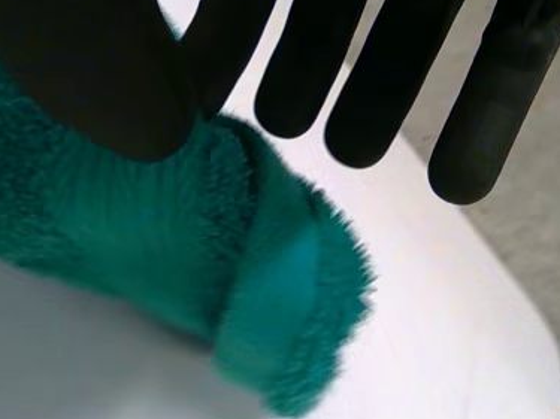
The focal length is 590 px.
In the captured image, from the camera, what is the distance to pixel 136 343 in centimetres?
19.9

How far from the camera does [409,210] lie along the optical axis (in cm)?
47.3

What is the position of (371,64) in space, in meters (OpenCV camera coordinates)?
(0.020, -0.032, 0.130)

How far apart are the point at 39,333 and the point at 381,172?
34.0cm

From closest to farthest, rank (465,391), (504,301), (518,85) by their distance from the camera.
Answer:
(518,85), (465,391), (504,301)

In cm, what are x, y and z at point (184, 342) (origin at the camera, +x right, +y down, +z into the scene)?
(-3.4, 4.8, 21.4)

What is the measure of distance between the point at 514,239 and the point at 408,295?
0.867 feet

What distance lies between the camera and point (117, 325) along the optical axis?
19.7 cm

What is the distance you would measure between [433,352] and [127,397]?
22.9 cm

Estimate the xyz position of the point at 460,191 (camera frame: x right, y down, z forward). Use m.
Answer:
(0.037, -0.004, 0.121)

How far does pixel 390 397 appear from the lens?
0.30 m

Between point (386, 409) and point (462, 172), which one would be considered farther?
point (386, 409)

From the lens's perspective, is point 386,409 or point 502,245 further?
point 502,245

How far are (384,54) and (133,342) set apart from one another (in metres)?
0.13

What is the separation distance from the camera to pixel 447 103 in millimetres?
576

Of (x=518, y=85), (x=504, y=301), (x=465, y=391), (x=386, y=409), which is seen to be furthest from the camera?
(x=504, y=301)

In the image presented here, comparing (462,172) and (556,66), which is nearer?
(462,172)

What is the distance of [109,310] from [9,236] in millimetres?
45

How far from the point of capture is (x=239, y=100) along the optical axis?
0.35 m

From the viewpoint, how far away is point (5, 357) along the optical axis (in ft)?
0.53

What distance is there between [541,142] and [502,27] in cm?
48.6

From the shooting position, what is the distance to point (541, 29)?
0.11m

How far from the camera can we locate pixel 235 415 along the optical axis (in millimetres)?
213
